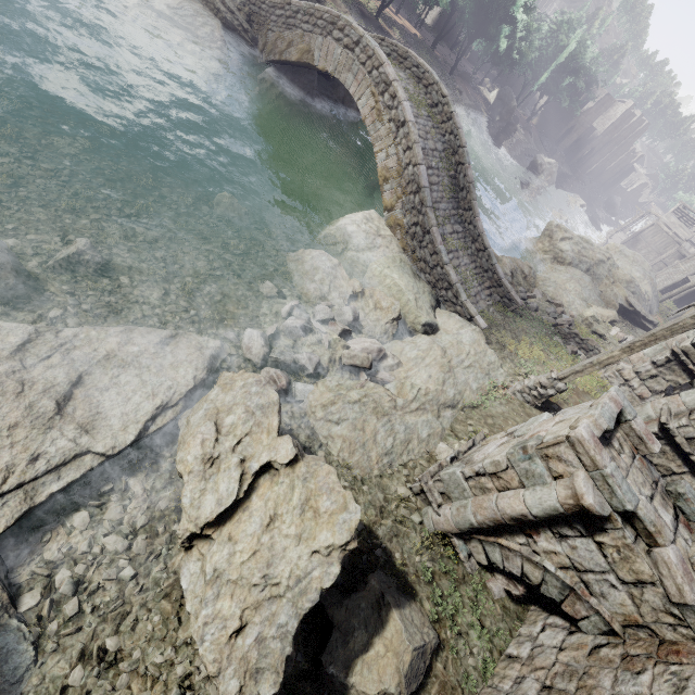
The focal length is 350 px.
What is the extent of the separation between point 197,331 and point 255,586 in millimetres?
5634

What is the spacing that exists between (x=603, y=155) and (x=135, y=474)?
98.7 m

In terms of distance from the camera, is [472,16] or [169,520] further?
[472,16]

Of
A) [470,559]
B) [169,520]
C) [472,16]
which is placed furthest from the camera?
[472,16]

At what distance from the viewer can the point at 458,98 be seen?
125ft

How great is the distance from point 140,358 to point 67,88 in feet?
33.9

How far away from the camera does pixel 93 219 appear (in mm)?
8609

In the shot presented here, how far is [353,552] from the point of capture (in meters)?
5.95

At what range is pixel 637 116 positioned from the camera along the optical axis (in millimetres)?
65812

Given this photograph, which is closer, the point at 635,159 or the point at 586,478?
the point at 586,478

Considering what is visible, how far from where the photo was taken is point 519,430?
659 centimetres

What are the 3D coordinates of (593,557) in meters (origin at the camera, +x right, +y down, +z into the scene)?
(3.39, 2.90, 4.79)

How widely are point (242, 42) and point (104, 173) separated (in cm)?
1072

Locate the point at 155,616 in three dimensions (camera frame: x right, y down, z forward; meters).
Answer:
(-2.49, 3.49, 4.51)

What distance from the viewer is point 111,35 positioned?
12703 millimetres

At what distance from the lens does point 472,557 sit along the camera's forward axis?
6238 millimetres

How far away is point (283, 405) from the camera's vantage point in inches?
300

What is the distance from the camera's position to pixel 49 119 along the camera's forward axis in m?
9.79

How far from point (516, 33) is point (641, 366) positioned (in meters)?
47.3

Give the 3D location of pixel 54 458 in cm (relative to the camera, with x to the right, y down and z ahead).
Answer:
(-411, 156, 488)

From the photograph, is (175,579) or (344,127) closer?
(175,579)

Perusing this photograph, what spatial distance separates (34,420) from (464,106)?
154 ft

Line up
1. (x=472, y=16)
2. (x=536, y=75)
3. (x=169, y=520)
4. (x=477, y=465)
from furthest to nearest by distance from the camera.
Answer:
1. (x=536, y=75)
2. (x=472, y=16)
3. (x=477, y=465)
4. (x=169, y=520)
